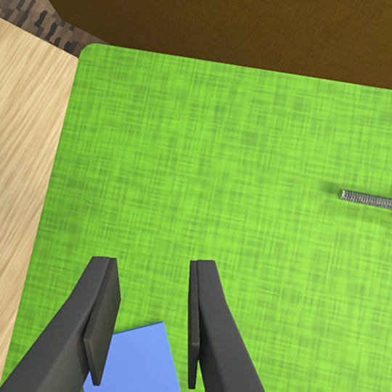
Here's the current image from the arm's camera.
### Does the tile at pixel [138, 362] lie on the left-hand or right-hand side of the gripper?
Left, that's it.

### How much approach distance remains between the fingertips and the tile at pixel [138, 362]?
Roughly 4 cm.

